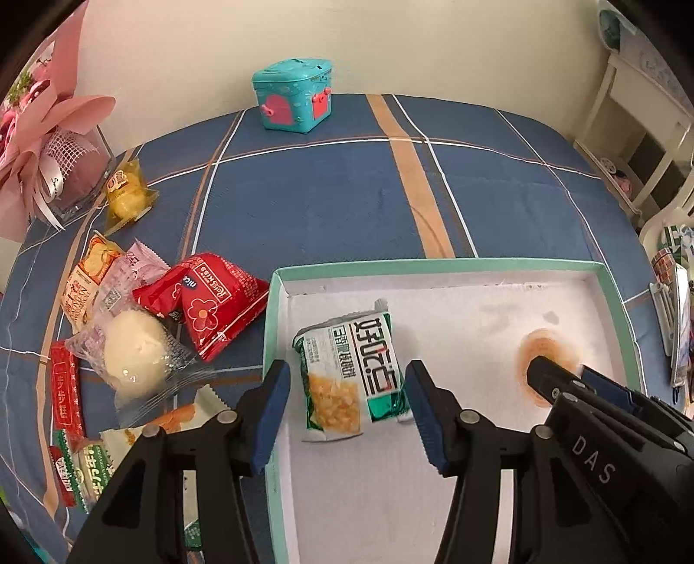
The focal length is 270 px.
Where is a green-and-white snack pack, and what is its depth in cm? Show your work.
Pixel: (350, 371)
Edge pixels: (303, 381), (397, 361)
Span in the image = sqrt((397 - 303)^2 + (381 - 361)^2) = 96 px
Actual span: about 4.9 cm
Depth = focal length * actual span / span in the image = 270 * 4.9 / 96 = 13.8 cm
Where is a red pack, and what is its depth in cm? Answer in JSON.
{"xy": [217, 296], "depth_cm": 14.4}
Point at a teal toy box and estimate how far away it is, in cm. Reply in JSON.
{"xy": [292, 90], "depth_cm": 22.0}
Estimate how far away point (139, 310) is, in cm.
13.3
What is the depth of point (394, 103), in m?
0.317
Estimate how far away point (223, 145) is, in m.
0.269
